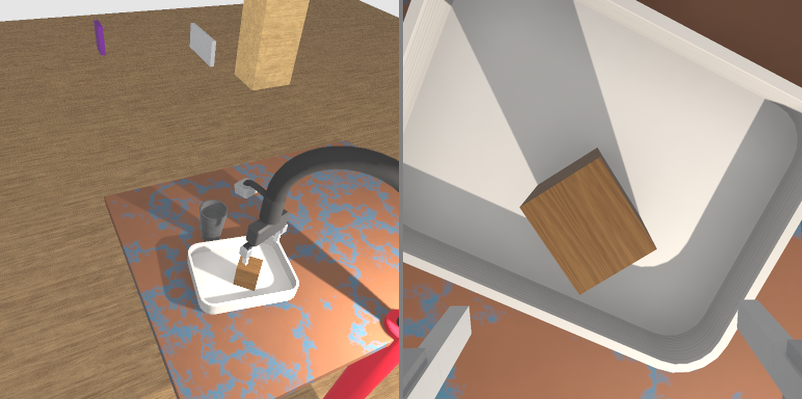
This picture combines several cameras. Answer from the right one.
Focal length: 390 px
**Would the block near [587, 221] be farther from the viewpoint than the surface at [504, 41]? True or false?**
False

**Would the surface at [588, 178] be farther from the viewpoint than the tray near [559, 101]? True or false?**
False

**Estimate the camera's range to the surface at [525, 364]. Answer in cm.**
I'd say 30.8 centimetres.

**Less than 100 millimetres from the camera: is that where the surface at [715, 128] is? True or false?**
False

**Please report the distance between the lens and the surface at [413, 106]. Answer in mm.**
The camera is 263 millimetres from the surface at [413, 106].

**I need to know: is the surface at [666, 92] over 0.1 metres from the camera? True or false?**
True

